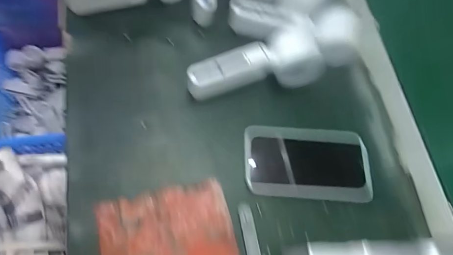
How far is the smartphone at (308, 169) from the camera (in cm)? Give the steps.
Edges: (244, 160), (370, 168)
True span across the line of sight ≈ 14.9 cm
Apparent span = √((370 - 244)² + (168 - 160)²) = 126 px
Focal length ≈ 320 px
Depth = focal length × true span / apparent span = 320 × 14.9 / 126 = 37.8 cm
